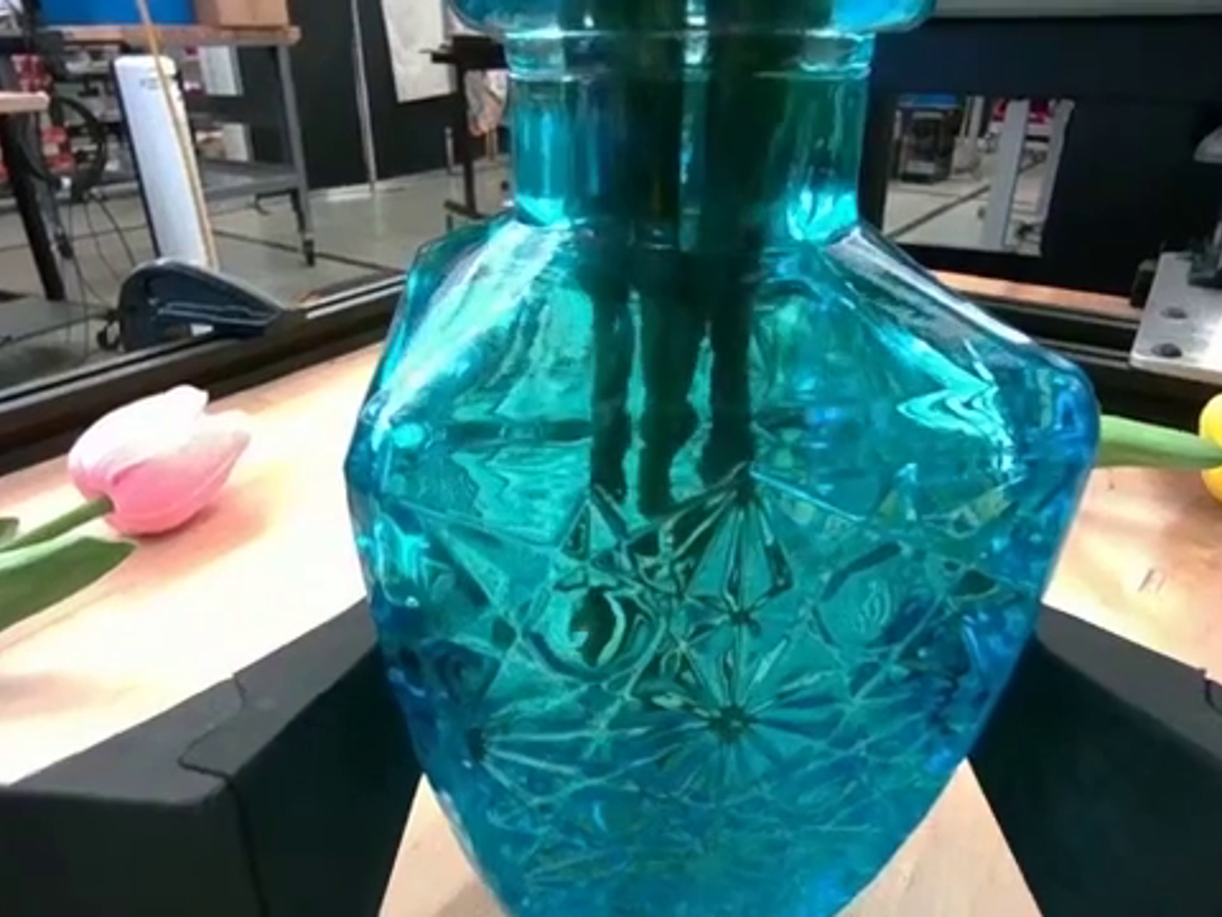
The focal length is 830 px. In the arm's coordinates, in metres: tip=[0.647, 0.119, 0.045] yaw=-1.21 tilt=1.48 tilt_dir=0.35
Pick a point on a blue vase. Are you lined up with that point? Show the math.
Blue vase: at (716, 485)
Spot straight below the gripper: (673, 871)
Offset right in the image ≈ -0.003 m
Offset up in the image ≈ -0.027 m, after correcting for the viewing angle (in raw pixels, the point is above the landing spot)
Image right, in the arm's axes = (cos(yaw), sin(yaw)) = (cos(-1.21), sin(-1.21)) = (0.353, -0.936)
Image up, in the arm's axes = (-sin(yaw), cos(yaw)) = (0.936, 0.353)
Move = offset right × image right + offset up × image up = -0.003 × (0.353, -0.936) + (-0.027) × (0.936, 0.353) = (-0.026, -0.007) m
Target = tip + move = (0.647, 0.119) + (-0.026, -0.007) = (0.621, 0.112) m
Distance to move = √((-0.026)² + (-0.007)²) = 0.027 m
Lined up (within 0.02 m)? 0.027 ≥ 0.02, so no
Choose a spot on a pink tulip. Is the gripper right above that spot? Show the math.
Pink tulip: at (159, 459)
Spot straight below the gripper: (673, 871)
Offset right in the image ≈ -0.128 m
Offset up in the image ≈ 0.102 m
Image right, in the arm's axes = (cos(yaw), sin(yaw)) = (cos(-1.21), sin(-1.21)) = (0.353, -0.936)
Image up, in the arm's axes = (-sin(yaw), cos(yaw)) = (0.936, 0.353)
Move = offset right × image right + offset up × image up = -0.128 × (0.353, -0.936) + 0.102 × (0.936, 0.353) = (0.050, 0.156) m
Target = tip + move = (0.647, 0.119) + (0.050, 0.156) = (0.697, 0.275) m
Distance to move = √(0.050² + 0.156²) = 0.164 m
Lined up (within 0.02 m)? 0.164 ≥ 0.02, so no
